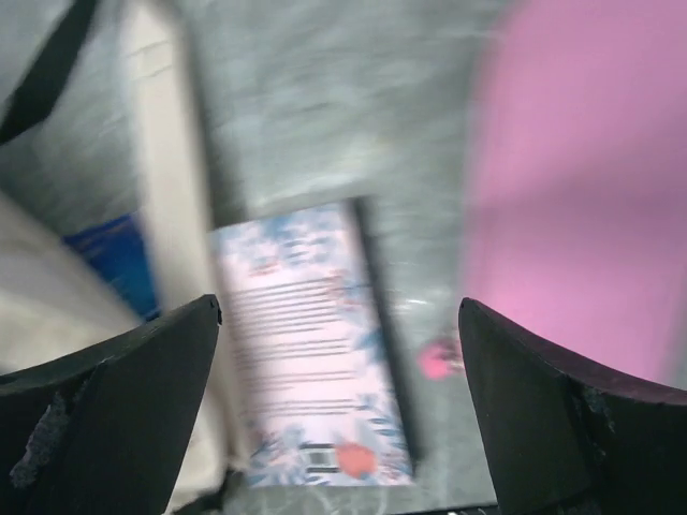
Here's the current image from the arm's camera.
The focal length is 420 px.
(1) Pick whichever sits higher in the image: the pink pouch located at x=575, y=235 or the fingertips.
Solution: The pink pouch located at x=575, y=235.
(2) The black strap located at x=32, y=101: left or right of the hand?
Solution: Left.
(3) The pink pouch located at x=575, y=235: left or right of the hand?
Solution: Right.
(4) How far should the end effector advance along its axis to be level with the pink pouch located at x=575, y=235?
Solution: Around 5.5cm.
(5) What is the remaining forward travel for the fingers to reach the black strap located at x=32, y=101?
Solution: Around 23.2cm.
